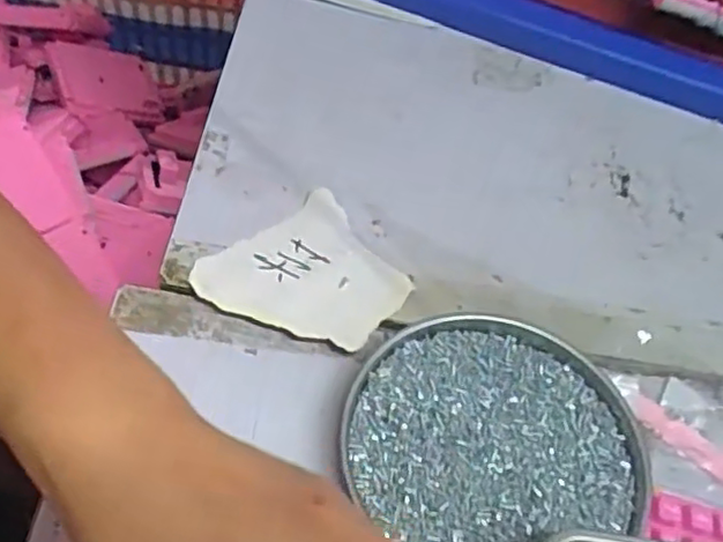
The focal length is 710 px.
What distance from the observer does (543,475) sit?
1.087ft

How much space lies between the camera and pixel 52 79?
3.504ft

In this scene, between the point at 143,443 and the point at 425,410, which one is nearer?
the point at 143,443

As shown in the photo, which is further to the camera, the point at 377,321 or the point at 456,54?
the point at 456,54

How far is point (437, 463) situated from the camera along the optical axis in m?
0.329

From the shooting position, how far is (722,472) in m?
0.354

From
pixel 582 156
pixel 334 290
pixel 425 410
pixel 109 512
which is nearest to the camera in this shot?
pixel 109 512

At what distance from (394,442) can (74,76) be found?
0.942 meters

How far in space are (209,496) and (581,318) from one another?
0.248 meters

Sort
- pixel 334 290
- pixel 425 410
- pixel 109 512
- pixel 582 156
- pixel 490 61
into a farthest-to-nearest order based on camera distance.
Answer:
1. pixel 490 61
2. pixel 582 156
3. pixel 334 290
4. pixel 425 410
5. pixel 109 512

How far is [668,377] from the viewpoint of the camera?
1.242ft

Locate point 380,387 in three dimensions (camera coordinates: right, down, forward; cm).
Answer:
(0.9, 5.5, 33.6)

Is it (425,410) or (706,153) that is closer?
(425,410)

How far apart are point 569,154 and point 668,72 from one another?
102 millimetres

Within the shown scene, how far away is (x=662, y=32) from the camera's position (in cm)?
49.4

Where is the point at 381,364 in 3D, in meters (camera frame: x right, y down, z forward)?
(0.010, 0.045, 0.343)

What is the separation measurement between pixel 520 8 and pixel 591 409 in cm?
30.1

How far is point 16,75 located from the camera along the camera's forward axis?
0.993m

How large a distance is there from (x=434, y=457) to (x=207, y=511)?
0.156m

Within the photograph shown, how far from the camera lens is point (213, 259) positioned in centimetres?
37.7

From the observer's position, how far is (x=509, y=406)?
349mm

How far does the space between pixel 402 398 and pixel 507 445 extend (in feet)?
0.178

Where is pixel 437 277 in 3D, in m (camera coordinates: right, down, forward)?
(0.041, 0.004, 0.392)
